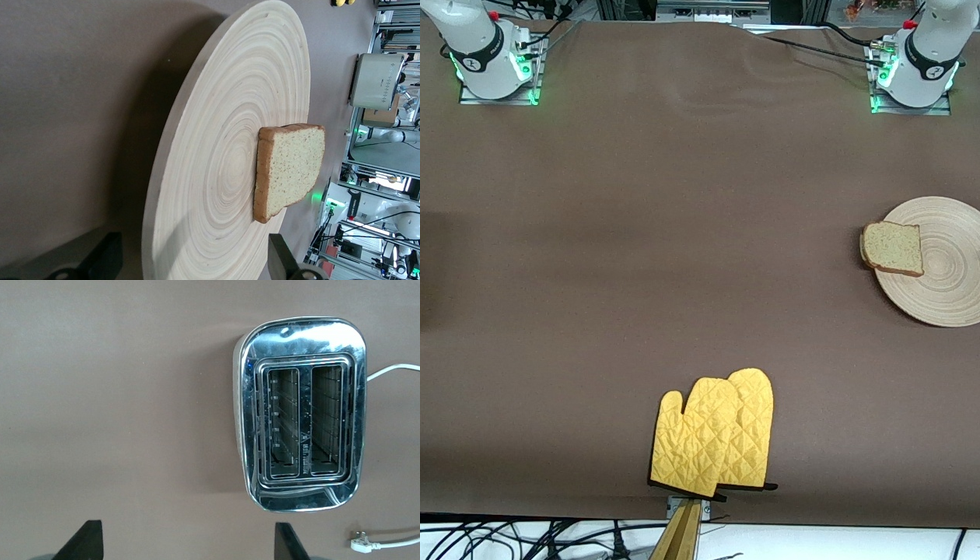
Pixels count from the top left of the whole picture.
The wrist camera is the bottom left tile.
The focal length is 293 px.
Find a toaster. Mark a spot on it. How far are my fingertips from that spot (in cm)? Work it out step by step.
Where the fingertips would meet: pixel (191, 528), depth ≈ 16.4 cm
Toaster: pixel (302, 413), depth ≈ 35.8 cm
Forward = object depth - fingertip depth = 35.8 - 16.4 = 19.4 cm
Right of the fingertips ≈ 12.4 cm
Down from the fingertips ≈ -7.1 cm
Total distance = √(forward² + right² + down²) = √(19.4² + 12.4² + (-7.1)²) = 24.1 cm
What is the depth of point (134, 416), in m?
0.55
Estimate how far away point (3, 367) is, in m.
0.53
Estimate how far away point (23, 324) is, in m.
0.51
